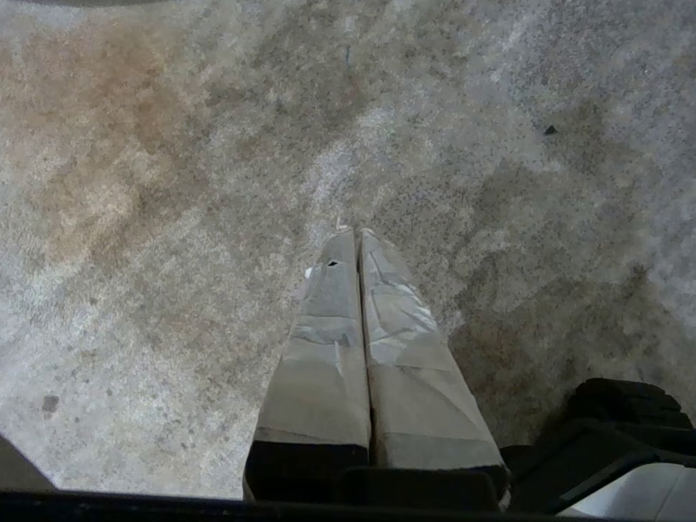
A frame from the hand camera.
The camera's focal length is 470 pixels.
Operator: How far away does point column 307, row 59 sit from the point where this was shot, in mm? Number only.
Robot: 538
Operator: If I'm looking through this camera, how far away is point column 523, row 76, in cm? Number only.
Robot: 55.7
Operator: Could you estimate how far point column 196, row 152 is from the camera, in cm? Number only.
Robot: 53.3
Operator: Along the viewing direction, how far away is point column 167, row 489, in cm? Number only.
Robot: 54.3
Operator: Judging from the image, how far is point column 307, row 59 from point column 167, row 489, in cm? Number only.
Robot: 53.3
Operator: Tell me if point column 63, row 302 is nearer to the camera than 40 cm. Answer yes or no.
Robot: No.
